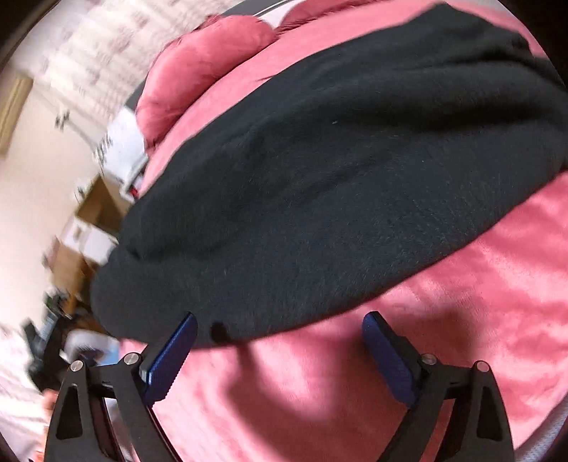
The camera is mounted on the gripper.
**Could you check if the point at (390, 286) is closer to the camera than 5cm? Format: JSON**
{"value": false}

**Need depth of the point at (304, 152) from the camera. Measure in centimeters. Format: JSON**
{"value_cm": 15.4}

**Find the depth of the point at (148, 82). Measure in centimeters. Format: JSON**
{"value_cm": 76.5}

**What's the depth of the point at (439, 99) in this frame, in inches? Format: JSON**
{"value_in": 4.0}

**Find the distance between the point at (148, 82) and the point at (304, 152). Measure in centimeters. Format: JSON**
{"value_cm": 116.5}

